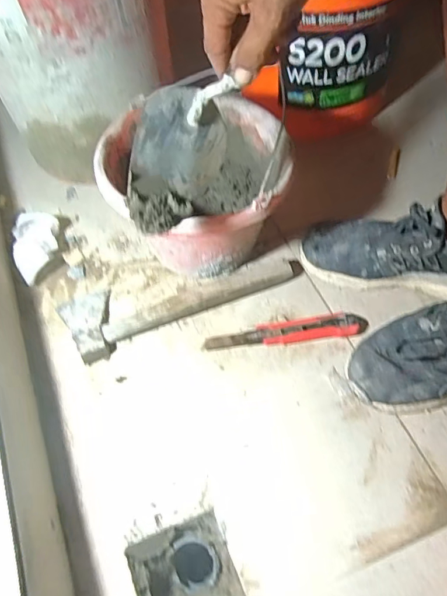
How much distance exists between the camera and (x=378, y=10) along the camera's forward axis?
64.2cm

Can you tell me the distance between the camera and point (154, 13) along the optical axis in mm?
621

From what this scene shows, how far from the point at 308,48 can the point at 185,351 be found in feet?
1.536

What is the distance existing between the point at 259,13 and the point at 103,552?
51.8 cm

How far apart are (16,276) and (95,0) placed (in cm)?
37.8

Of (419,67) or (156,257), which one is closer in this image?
(156,257)

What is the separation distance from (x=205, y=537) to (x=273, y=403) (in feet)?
0.559

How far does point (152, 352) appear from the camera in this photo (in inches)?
23.79

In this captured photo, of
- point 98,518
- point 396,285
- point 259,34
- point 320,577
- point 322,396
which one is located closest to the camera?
point 259,34

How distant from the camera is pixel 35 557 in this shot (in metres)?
0.442

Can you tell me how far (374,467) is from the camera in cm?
50.7

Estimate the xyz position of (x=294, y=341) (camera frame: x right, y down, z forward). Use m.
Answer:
(0.093, 0.057, 0.594)

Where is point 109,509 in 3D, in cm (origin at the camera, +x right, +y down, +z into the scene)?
(-12.7, 23.6, 49.6)

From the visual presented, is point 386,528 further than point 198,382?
No

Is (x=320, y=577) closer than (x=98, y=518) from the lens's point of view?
Yes

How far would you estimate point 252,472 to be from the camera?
51.6 cm

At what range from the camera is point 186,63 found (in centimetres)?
109.9

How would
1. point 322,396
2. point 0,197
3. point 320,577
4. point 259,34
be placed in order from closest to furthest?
1. point 259,34
2. point 320,577
3. point 322,396
4. point 0,197

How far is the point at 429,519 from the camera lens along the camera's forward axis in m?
0.472

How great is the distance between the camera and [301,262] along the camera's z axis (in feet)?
2.143

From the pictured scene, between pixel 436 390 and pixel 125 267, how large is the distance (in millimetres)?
450

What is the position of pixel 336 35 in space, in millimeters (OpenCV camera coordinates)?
(158, -368, 657)

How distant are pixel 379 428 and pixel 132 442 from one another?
293 mm
